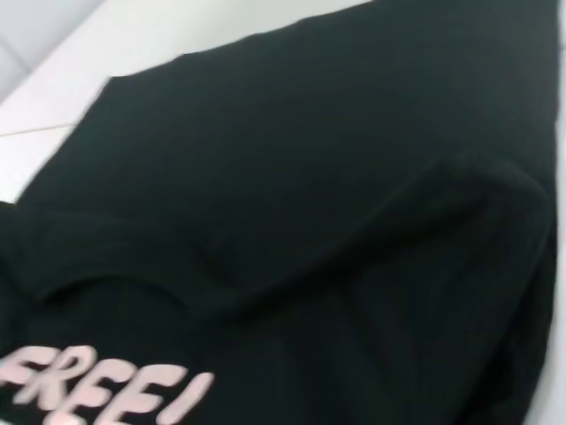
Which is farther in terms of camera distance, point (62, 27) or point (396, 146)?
point (62, 27)

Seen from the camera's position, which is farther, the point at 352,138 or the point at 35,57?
the point at 35,57

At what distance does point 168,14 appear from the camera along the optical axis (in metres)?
0.81

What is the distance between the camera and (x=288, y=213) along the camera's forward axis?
356 millimetres

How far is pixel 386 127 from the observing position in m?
0.38

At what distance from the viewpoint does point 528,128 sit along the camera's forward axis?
327 millimetres

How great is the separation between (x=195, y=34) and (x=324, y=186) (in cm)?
43.1

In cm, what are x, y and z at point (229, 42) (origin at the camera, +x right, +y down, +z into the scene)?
(-6.9, -20.1, 62.9)

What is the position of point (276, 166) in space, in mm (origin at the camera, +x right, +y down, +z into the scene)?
(-9, -35, 393)

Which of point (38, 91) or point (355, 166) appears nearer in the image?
point (355, 166)

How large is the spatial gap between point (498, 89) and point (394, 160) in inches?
3.35

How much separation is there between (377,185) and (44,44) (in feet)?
2.78

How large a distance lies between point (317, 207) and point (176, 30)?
19.72 inches

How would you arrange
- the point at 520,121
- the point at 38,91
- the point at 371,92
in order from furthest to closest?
1. the point at 38,91
2. the point at 371,92
3. the point at 520,121

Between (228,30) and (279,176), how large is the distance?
0.35m

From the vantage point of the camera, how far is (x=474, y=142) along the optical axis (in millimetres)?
334

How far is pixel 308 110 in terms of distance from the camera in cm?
42.5

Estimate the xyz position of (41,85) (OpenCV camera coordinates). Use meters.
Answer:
(-0.390, -0.203, 0.854)

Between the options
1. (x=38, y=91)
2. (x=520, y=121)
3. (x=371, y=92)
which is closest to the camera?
(x=520, y=121)

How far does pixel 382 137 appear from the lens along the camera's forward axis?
14.58 inches

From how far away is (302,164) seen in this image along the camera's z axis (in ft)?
1.26

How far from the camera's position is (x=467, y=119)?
0.35 m

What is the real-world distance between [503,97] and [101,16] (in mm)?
848
